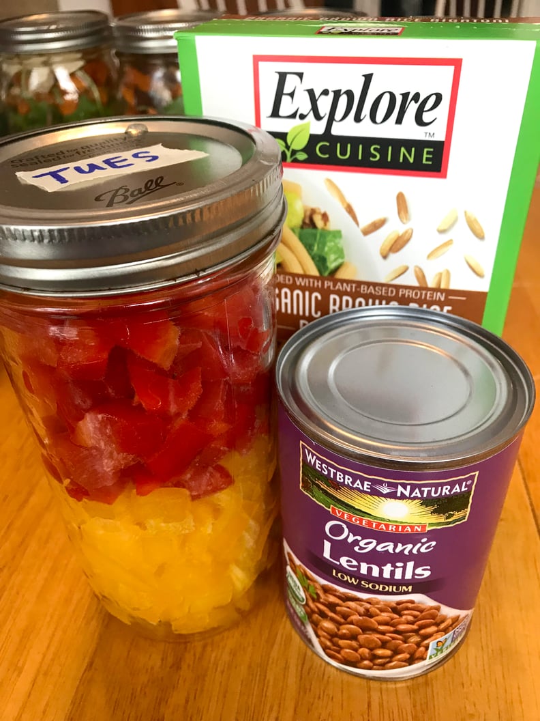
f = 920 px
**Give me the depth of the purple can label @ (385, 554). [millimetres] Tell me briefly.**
Somewhere near 277 mm.

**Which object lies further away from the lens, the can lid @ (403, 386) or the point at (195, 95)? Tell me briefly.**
Looks like the point at (195, 95).

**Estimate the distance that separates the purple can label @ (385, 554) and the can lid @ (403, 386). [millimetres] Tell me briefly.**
It's about 52 mm.

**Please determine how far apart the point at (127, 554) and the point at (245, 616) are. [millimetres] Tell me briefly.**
roughly 52 mm

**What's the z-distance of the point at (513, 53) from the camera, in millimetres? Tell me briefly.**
The point at (513, 53) sits about 295 mm away.

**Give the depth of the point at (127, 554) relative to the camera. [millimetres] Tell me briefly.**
The depth is 298 mm.

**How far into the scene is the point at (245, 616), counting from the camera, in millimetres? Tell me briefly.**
That's 323 mm.

